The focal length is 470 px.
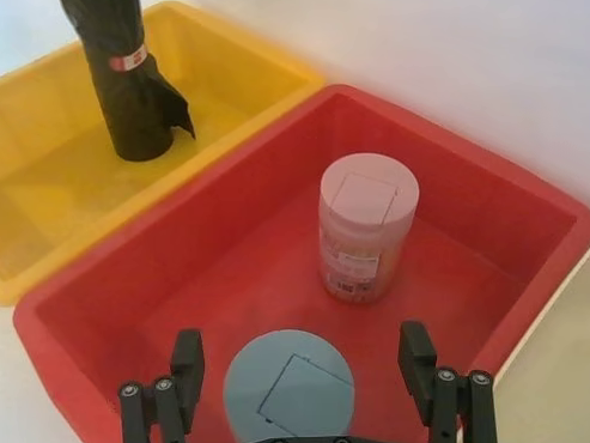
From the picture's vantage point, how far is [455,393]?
14.4 centimetres

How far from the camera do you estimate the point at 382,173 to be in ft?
0.80

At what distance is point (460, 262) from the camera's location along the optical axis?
30.1cm

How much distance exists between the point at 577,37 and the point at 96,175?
12.53 inches

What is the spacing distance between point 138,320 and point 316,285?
0.360ft

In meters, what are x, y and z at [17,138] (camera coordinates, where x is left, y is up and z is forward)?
(0.209, 0.063, 0.347)

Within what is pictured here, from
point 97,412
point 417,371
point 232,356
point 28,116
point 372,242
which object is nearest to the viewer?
point 417,371

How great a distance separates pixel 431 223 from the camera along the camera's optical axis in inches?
12.50

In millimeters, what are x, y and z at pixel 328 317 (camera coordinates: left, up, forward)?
(-20, -58, 280)

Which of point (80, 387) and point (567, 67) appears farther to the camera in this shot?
point (567, 67)

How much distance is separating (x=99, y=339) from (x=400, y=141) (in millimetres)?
213

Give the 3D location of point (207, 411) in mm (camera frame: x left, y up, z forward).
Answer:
(47, -102, 248)

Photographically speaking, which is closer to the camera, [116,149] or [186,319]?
[186,319]

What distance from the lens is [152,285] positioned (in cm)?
26.7

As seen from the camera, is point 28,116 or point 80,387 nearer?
point 80,387

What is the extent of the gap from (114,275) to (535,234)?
0.23 metres

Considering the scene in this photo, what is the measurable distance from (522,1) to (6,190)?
0.36 meters

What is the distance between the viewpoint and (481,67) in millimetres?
273

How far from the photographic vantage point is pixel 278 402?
168 mm

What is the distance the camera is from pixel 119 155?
1.199ft

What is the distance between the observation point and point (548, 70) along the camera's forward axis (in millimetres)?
247

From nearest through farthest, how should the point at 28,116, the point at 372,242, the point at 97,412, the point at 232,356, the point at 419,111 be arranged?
the point at 97,412 < the point at 372,242 < the point at 232,356 < the point at 419,111 < the point at 28,116

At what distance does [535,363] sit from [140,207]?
0.758ft
